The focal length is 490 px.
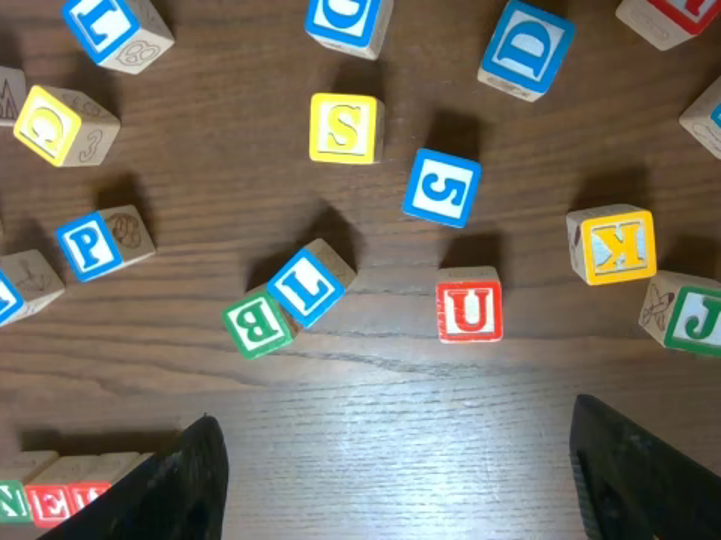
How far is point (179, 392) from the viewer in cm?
30.4

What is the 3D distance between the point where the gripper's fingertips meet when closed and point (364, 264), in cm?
17.3

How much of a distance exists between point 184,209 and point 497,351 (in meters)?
0.190

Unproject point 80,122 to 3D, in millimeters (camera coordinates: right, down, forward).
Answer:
(-136, -72, 242)

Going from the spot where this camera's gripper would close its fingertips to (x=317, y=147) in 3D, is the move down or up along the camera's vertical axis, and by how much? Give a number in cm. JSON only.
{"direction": "up", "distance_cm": 9.0}

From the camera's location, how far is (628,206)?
22.2cm

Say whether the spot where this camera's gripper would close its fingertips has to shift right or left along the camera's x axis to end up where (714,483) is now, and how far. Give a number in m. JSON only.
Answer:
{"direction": "right", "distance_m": 0.041}

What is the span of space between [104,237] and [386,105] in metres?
0.159

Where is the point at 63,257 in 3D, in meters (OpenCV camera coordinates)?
(-0.176, -0.008, 0.297)

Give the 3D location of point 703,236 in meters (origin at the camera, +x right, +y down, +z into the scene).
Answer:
(0.168, -0.017, 0.229)

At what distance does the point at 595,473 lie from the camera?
8.1 centimetres

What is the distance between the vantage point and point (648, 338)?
0.806 ft

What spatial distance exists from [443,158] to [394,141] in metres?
0.040

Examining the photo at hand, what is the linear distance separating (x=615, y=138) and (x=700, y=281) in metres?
0.079

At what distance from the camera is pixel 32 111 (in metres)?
0.245

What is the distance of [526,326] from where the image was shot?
0.256m

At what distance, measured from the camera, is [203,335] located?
29.2 centimetres

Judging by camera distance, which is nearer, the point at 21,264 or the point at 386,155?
the point at 386,155

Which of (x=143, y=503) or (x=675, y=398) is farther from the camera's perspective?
(x=675, y=398)

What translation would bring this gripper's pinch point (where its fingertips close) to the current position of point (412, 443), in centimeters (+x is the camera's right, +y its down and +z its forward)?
(2.6, 6.7, 18.9)

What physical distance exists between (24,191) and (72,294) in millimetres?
66

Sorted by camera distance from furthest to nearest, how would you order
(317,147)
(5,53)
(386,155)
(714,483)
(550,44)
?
1. (5,53)
2. (386,155)
3. (317,147)
4. (550,44)
5. (714,483)

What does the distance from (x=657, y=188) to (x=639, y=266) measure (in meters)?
0.047

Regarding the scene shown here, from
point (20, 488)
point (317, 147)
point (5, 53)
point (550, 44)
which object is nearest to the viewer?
point (550, 44)

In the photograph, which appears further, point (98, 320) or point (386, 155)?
point (98, 320)

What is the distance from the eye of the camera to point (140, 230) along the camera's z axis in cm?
27.7

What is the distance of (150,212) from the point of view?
28.0 cm
